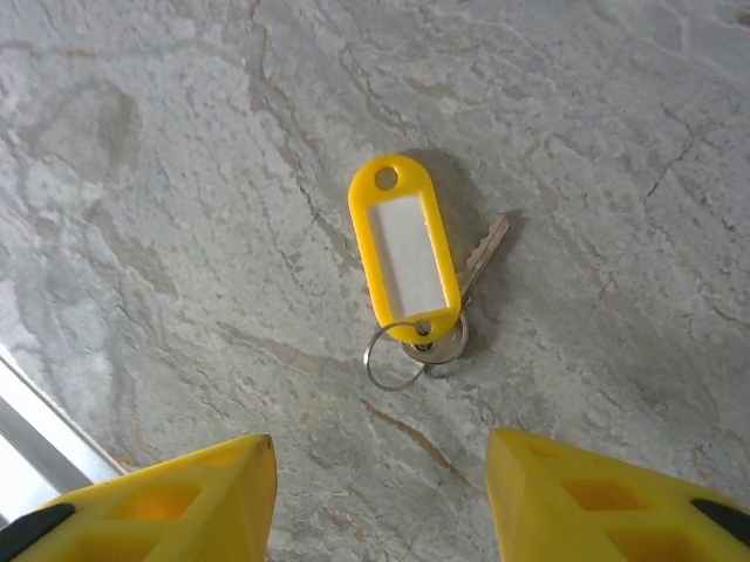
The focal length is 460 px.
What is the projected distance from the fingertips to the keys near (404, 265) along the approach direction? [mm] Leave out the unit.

39

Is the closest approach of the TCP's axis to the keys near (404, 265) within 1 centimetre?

no

